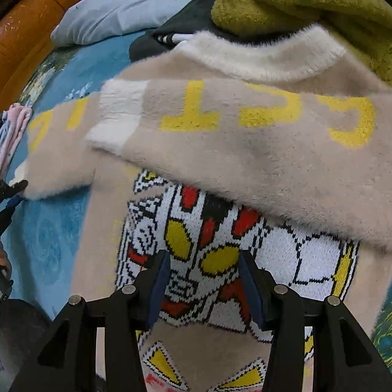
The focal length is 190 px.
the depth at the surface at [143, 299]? About 7.1 centimeters
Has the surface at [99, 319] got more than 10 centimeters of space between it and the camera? No
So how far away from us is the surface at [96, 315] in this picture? About 6.0 centimeters
